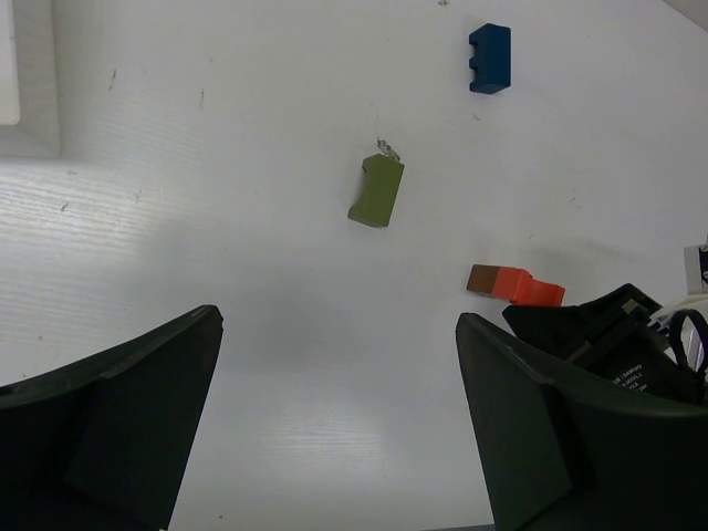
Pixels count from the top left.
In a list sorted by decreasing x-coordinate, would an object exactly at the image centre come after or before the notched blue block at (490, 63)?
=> after
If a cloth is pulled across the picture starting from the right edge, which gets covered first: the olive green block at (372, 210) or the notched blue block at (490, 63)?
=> the notched blue block
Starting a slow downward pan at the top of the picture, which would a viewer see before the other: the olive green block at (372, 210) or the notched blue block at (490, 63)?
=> the notched blue block
